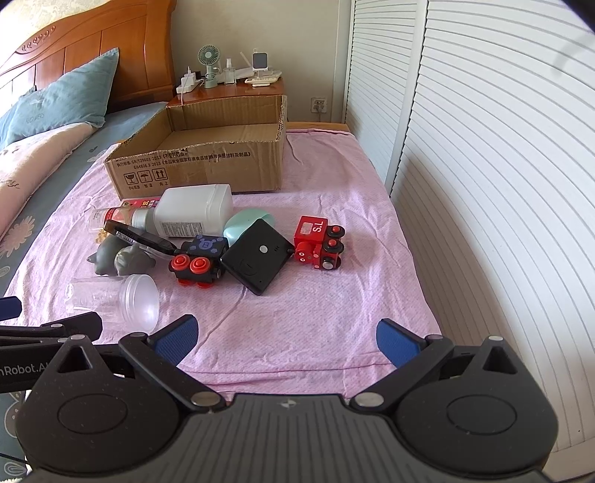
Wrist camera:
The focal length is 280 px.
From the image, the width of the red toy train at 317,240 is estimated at 50 millimetres.
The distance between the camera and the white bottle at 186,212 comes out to 286 millimetres.
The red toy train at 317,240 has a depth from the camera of 268 millimetres.
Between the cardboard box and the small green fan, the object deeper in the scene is the small green fan.
